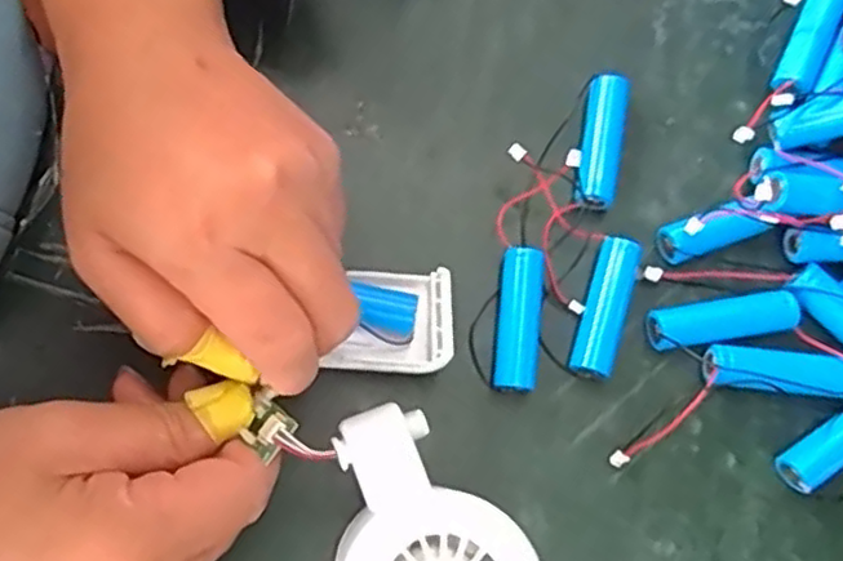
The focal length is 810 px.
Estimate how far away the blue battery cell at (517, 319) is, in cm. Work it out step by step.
Edges: (524, 246), (512, 390)
Physical size ~ 5.2 cm
Size in pixels = sqrt((524 - 512)**2 + (390 - 246)**2) = 144 px
Depth = focal length * physical size / size in pixels = 810 * 5.2 / 144 = 29.2 cm
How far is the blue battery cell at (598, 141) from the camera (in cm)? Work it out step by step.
Edges: (610, 73), (593, 208)
Physical size ~ 5.1 cm
Size in pixels = sqrt((610 - 593)**2 + (208 - 73)**2) = 136 px
Depth = focal length * physical size / size in pixels = 810 * 5.1 / 136 = 30.4 cm
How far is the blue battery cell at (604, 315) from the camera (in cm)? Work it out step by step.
Edges: (624, 238), (587, 375)
Physical size ~ 5.1 cm
Size in pixels = sqrt((624 - 587)**2 + (375 - 238)**2) = 142 px
Depth = focal length * physical size / size in pixels = 810 * 5.1 / 142 = 29.1 cm
